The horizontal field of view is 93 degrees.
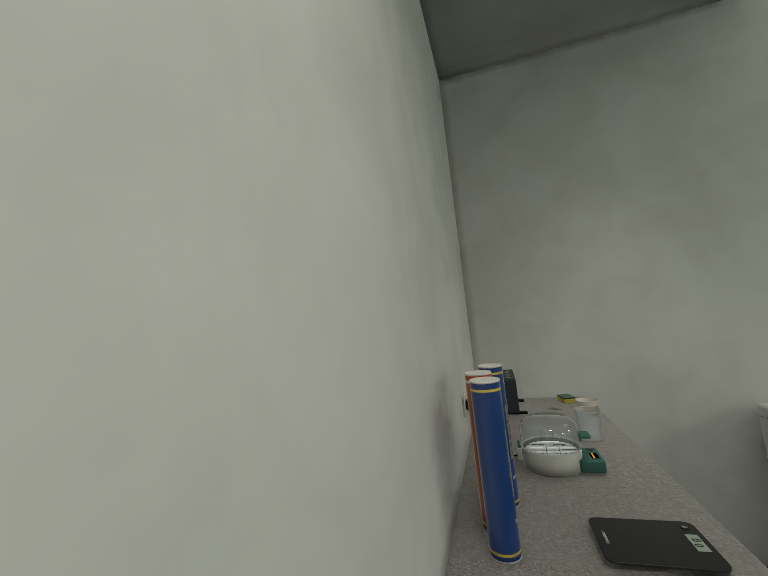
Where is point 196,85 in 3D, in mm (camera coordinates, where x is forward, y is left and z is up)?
(245, 127, 137)

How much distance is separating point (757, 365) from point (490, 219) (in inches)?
64.07

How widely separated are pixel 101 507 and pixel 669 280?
2.617 m

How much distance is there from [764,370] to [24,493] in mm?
2842

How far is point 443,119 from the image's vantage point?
2521mm

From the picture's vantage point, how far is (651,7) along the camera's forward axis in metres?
2.092

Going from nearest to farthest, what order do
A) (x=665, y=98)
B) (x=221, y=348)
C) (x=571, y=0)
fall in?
1. (x=221, y=348)
2. (x=571, y=0)
3. (x=665, y=98)

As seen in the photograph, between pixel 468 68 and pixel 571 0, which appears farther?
pixel 468 68

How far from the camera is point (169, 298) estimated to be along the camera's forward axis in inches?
8.03

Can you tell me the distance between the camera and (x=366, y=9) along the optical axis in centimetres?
74.1

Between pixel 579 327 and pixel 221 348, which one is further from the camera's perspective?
pixel 579 327

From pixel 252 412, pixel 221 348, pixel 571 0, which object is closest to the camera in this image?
pixel 221 348

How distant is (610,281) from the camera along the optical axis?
2.172 meters

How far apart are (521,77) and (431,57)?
65.3 centimetres

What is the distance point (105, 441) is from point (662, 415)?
2632mm

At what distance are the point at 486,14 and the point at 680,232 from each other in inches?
65.13

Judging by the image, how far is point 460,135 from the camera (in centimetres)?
248.5

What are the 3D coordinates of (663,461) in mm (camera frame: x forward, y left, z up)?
(2045, -1575, -977)

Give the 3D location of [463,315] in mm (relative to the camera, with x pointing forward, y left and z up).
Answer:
(2102, -460, -159)

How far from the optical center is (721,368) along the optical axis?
6.538ft

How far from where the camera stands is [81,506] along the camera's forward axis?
150 mm

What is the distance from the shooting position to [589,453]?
3.993 feet
